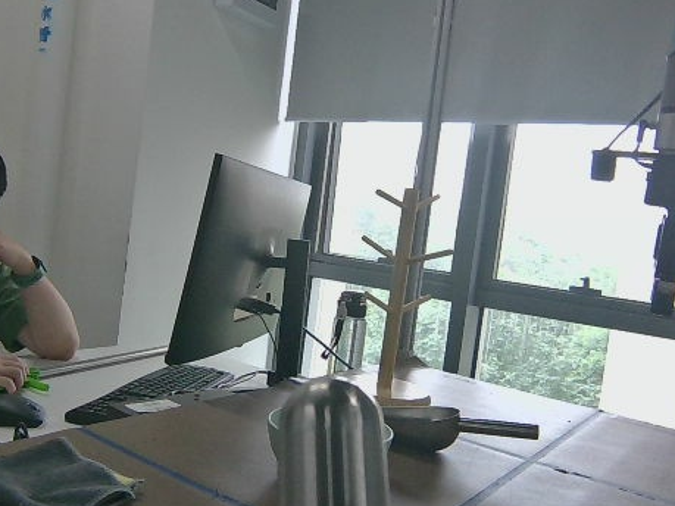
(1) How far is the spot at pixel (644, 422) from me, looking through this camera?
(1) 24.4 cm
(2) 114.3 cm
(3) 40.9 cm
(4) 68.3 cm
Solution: 2
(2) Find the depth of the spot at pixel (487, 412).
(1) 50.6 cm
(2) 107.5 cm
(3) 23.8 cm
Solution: 2
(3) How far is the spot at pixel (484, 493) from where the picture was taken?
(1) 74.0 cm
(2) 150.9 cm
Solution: 1
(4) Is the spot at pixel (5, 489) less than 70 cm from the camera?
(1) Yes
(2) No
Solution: 1
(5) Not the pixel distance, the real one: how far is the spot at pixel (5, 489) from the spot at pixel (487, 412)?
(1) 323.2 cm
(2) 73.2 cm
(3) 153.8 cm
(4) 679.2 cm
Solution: 2
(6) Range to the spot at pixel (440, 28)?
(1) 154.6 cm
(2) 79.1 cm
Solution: 1
